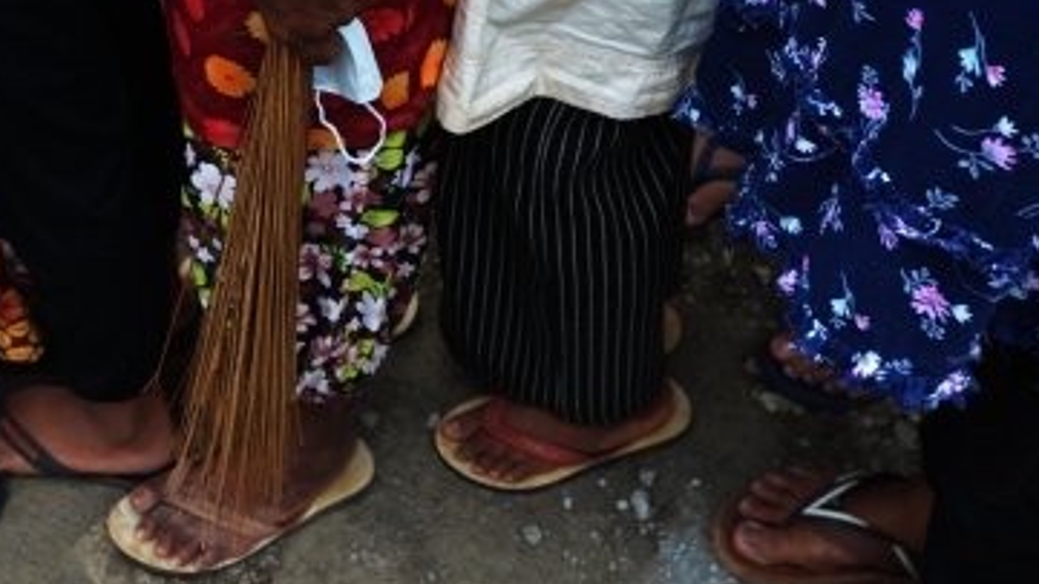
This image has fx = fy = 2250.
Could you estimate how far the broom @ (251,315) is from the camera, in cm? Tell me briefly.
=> The broom @ (251,315) lies at roughly 185.2 cm from the camera.
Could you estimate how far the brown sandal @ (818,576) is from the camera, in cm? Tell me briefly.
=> The brown sandal @ (818,576) lies at roughly 207.4 cm from the camera.
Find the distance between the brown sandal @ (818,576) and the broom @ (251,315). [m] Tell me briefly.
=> The straight-line distance between the brown sandal @ (818,576) and the broom @ (251,315) is 0.616 m.
